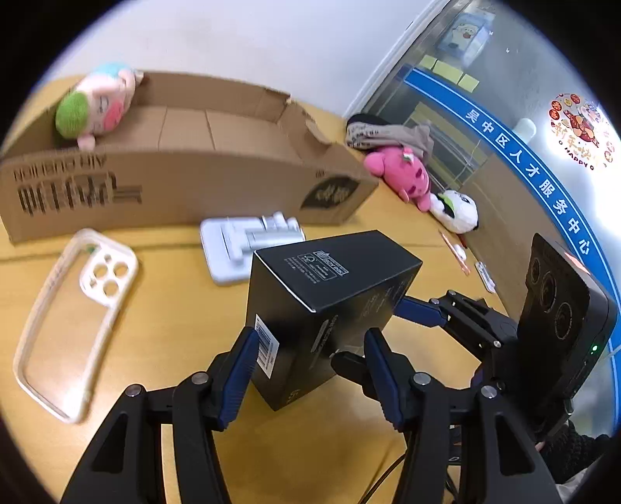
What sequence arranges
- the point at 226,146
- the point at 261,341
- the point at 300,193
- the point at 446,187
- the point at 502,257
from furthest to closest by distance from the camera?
the point at 446,187
the point at 502,257
the point at 226,146
the point at 300,193
the point at 261,341

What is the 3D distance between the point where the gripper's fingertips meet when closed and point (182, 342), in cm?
10.5

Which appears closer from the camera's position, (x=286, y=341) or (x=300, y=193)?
(x=286, y=341)

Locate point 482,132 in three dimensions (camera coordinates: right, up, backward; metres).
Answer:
(0.640, 0.508, -0.610)

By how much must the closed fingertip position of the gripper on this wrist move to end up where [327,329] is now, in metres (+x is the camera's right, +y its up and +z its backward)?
(0.007, 0.007, 0.026)

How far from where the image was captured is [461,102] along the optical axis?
0.637m

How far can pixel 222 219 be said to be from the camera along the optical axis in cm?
22.4

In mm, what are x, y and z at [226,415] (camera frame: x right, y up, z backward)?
(-29, -51, -67)

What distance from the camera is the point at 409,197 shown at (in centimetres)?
58.5

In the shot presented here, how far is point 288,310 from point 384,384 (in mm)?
50

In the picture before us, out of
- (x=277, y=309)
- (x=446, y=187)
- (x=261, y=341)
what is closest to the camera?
(x=277, y=309)

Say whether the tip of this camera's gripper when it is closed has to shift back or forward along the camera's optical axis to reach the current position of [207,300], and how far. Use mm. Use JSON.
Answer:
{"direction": "forward", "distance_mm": 58}

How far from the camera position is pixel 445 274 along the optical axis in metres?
0.466

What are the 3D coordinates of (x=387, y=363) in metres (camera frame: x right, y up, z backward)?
(0.032, -0.040, -0.089)

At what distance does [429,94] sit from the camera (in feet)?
2.421

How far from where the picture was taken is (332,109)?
921 mm

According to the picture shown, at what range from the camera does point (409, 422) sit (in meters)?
0.062

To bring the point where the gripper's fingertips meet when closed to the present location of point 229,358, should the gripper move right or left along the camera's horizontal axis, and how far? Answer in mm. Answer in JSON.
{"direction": "left", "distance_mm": 34}

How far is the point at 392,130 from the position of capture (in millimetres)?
622

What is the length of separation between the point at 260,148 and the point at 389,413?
16.32 inches

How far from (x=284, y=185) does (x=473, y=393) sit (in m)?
0.220

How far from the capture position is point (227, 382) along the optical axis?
3.02 inches

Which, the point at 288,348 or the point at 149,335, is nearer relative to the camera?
the point at 288,348

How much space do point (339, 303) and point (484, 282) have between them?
2.369 ft

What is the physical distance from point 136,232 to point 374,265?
0.209 metres

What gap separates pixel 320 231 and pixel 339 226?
46 mm
